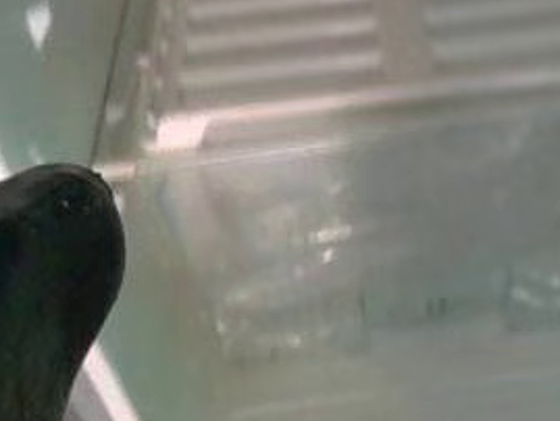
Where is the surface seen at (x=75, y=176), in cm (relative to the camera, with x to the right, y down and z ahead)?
(-2.3, -0.4, 9.6)

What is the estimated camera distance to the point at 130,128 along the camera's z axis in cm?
50.2

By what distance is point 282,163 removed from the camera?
1.698ft

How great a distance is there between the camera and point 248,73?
0.498 m

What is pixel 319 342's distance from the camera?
25.16 inches

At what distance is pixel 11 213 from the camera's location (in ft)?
0.263

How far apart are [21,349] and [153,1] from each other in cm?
52.8

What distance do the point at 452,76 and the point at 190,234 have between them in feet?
0.708

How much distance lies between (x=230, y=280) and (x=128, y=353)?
11.3 cm

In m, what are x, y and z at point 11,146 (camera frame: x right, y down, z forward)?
(-0.122, -0.029, 0.393)

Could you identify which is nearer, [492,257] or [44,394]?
[44,394]

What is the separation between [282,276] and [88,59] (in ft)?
0.663

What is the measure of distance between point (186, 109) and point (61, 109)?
69 millimetres

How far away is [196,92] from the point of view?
49.2 cm

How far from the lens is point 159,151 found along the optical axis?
49.0cm

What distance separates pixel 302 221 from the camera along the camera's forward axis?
56.1 cm

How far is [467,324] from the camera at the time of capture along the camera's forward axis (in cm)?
63.5

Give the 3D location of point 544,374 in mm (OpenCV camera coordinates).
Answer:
(188, 116, 608)

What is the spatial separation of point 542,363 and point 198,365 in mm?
248

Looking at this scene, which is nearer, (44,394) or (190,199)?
(44,394)
